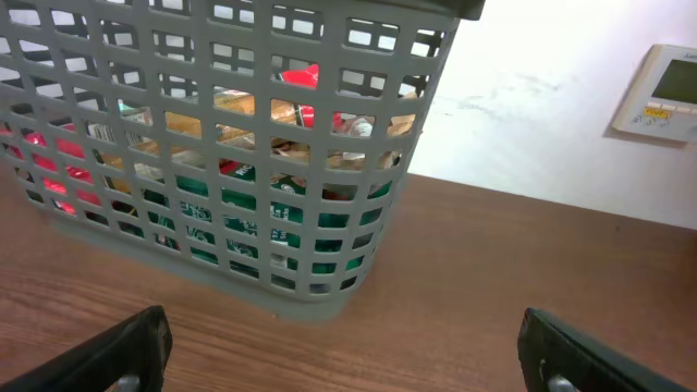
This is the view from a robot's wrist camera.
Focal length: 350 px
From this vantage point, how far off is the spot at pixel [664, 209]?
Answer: about 585 millimetres
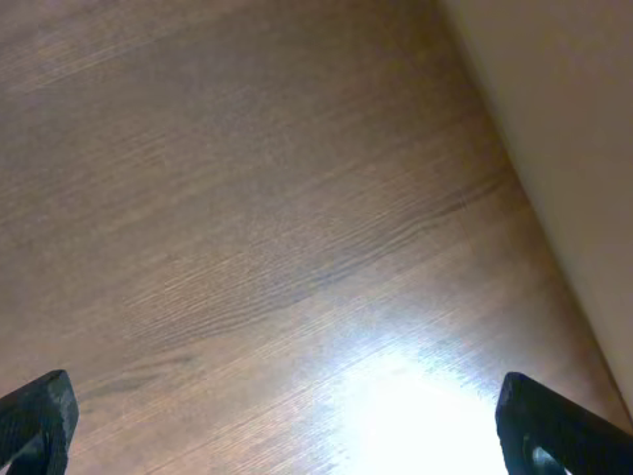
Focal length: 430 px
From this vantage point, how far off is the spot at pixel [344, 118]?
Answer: about 419 millimetres
